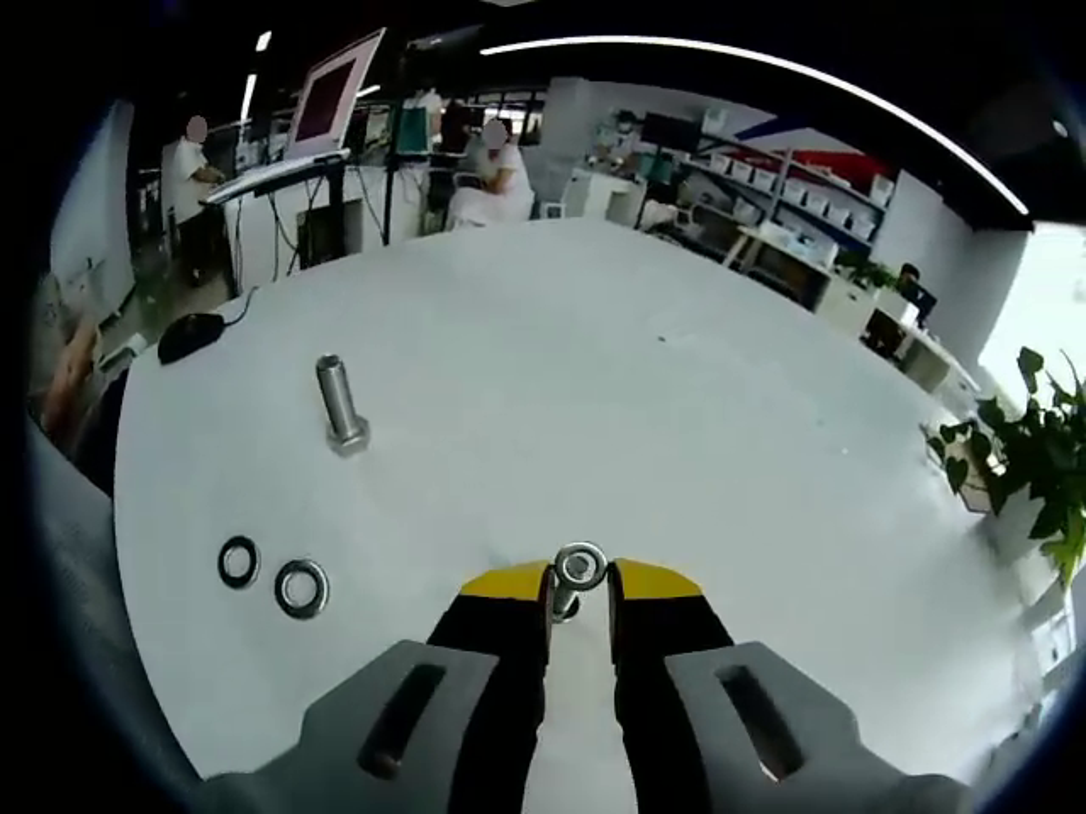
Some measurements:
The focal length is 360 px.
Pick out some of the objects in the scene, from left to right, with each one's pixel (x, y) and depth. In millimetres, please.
metal washer: [307, 567], 144 mm
silver metal bolt: [348, 431], 206 mm
white cabinet: [587, 194], 2920 mm
white cabinet: [845, 306], 1965 mm

